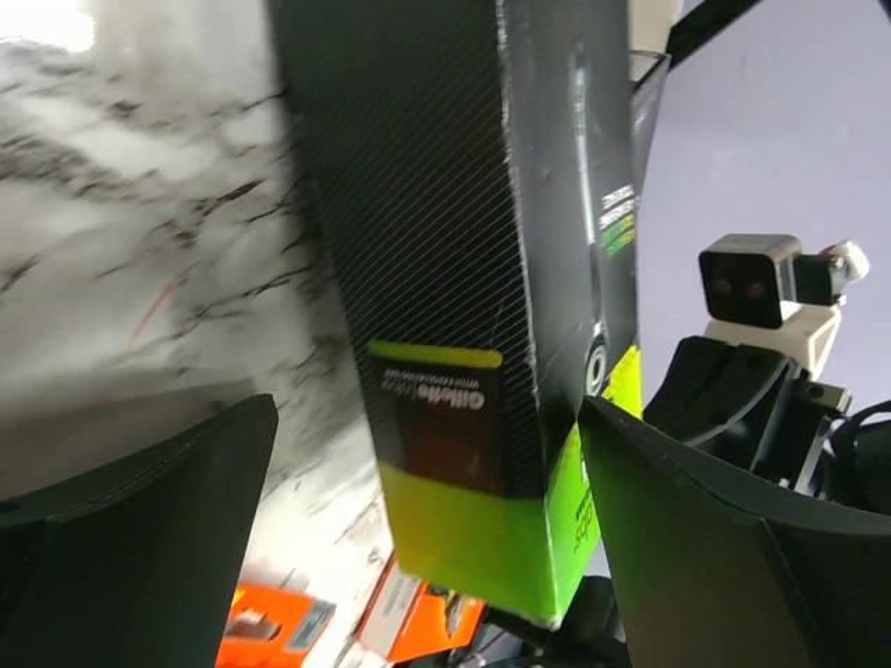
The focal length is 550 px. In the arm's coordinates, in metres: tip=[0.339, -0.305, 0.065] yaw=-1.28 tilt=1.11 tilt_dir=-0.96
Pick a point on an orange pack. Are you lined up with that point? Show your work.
Orange pack: at (415, 618)
Where the gripper would land if lowered vertically: (387, 396)
Error right in the image ≈ 0.032 m
Error up in the image ≈ -0.181 m
Image right, in the arm's axes = (cos(yaw), sin(yaw)) = (cos(-1.28), sin(-1.28)) = (0.287, -0.958)
Image up, in the arm's axes = (-sin(yaw), cos(yaw)) = (0.958, 0.287)
Move = error right × image right + error up × image up = 0.032 × (0.287, -0.958) + (-0.181) × (0.958, 0.287) = (-0.164, -0.083) m
Goal = tip + move = (0.339, -0.305) + (-0.164, -0.083) = (0.175, -0.388) m
Distance to move = √((-0.164)² + (-0.083)²) = 0.184 m
Lined up (within 0.02 m)? 0.184 ≥ 0.02, so no
